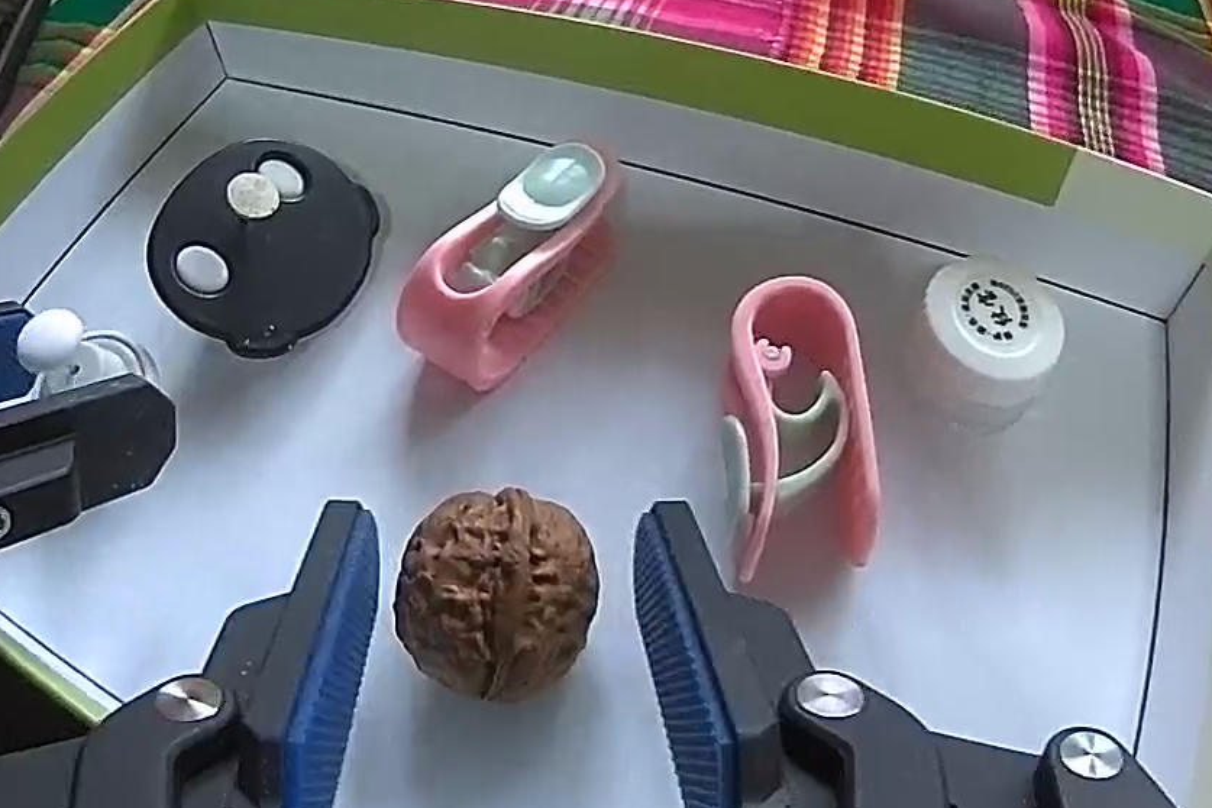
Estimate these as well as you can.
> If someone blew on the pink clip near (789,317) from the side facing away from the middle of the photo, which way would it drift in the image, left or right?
left
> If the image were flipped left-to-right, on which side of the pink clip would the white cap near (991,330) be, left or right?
left
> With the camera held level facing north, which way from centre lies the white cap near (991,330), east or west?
east
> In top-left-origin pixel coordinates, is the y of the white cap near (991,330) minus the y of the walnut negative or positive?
negative
